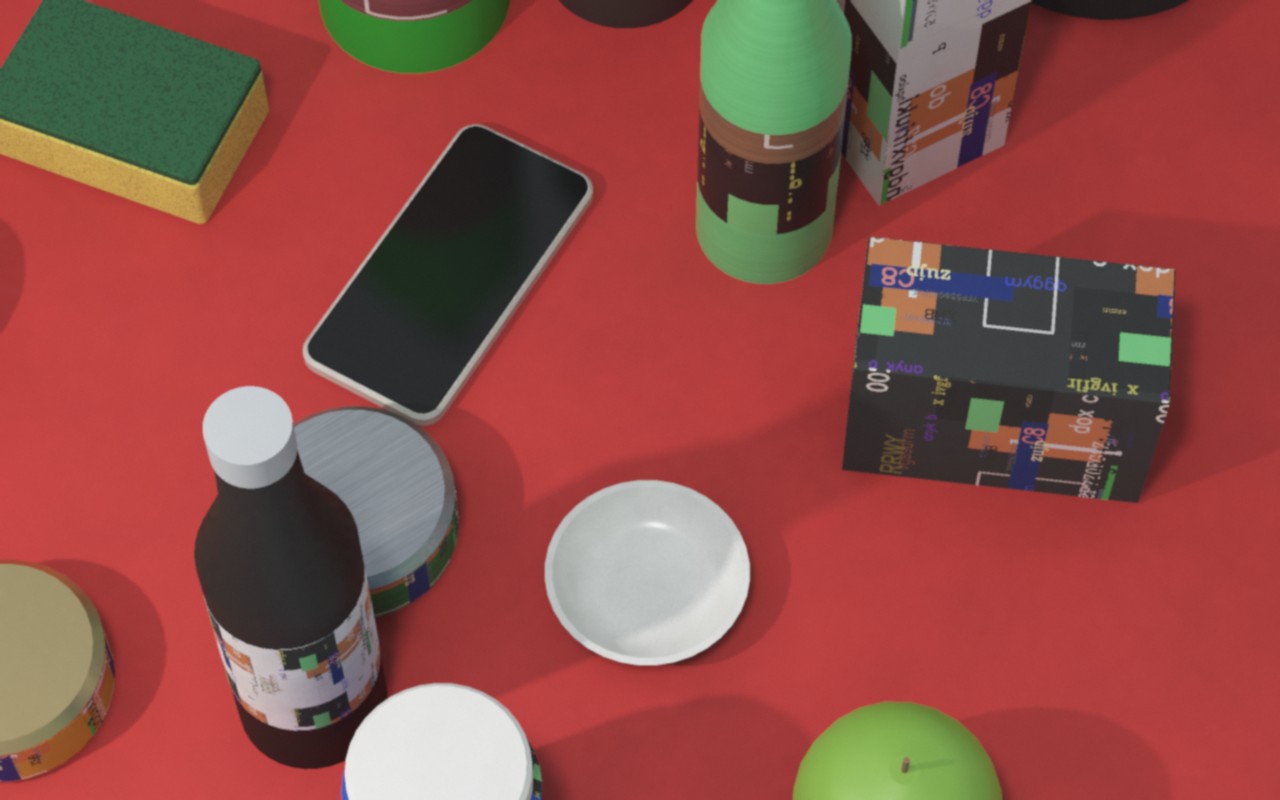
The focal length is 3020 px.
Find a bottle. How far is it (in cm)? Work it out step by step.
Location: (285, 588)
Edges: (203, 592), (363, 562)
Span in the image = sqrt((363 - 203)**2 + (592 - 562)**2) = 163 px
Physical span ~ 5.8 cm
Distance from the camera = focal length * physical span / span in the image = 3020 * 5.8 / 163 = 107.5 cm
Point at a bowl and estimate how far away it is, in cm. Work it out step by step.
Location: (647, 572)
Edges: (545, 572), (749, 572)
Span in the image = 749 - 545 = 204 px
Physical span ~ 8.3 cm
Distance from the camera = focal length * physical span / span in the image = 3020 * 8.3 / 204 = 122.9 cm
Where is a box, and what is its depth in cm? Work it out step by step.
Location: (1009, 369)
Edges: (854, 353), (1169, 387)
Span in the image = sqrt((1169 - 854)**2 + (387 - 353)**2) = 317 px
Physical span ~ 12.4 cm
Distance from the camera = focal length * physical span / span in the image = 3020 * 12.4 / 317 = 118.1 cm
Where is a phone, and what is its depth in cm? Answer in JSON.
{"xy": [448, 274], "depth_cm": 130.2}
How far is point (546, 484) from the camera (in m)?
1.26
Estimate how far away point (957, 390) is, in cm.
119.3
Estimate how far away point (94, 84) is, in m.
1.31
